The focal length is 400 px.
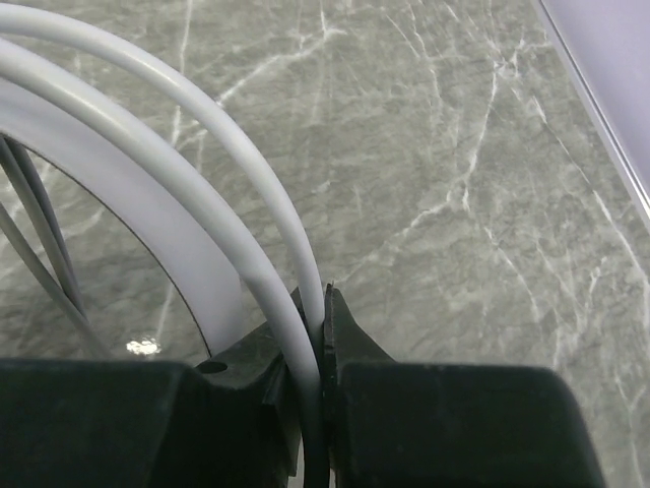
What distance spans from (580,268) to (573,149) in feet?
0.405

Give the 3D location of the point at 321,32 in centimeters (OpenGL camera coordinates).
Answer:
(-1.0, 19.2, -36.3)

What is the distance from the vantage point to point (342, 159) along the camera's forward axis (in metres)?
0.323

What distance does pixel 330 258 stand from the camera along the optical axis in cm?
29.4

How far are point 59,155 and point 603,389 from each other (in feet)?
1.231

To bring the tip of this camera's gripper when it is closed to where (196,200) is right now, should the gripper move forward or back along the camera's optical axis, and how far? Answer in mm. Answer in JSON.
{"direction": "back", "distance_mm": 78}

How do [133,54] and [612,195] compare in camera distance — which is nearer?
[133,54]

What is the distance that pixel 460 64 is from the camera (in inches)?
15.31

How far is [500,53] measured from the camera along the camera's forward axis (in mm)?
407

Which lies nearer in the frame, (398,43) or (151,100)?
(151,100)

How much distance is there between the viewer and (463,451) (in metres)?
0.029

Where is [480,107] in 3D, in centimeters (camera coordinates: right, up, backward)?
(14.1, 12.7, -37.6)

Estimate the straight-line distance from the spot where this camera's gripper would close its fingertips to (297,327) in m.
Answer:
0.064

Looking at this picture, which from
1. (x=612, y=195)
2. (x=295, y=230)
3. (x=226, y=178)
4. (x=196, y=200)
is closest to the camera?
(x=196, y=200)

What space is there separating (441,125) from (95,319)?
309 millimetres

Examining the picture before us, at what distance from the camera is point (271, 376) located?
0.214 ft

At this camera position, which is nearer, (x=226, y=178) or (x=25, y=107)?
(x=25, y=107)

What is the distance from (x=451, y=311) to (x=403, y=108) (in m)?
0.182

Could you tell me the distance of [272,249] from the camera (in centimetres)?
28.6

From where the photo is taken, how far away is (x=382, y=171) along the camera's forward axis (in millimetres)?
328

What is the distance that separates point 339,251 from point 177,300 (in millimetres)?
117

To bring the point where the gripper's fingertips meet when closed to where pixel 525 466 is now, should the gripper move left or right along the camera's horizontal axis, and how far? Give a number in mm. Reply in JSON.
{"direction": "right", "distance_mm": 19}

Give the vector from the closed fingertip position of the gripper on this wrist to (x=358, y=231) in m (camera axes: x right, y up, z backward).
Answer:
(0.025, 0.027, -0.156)

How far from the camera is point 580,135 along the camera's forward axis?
1.294ft

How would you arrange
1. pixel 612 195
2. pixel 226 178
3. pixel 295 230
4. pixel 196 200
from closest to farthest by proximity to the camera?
pixel 196 200 → pixel 295 230 → pixel 226 178 → pixel 612 195

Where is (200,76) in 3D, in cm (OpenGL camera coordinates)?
(-10.6, 13.3, -32.0)

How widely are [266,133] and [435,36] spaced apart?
0.688 ft
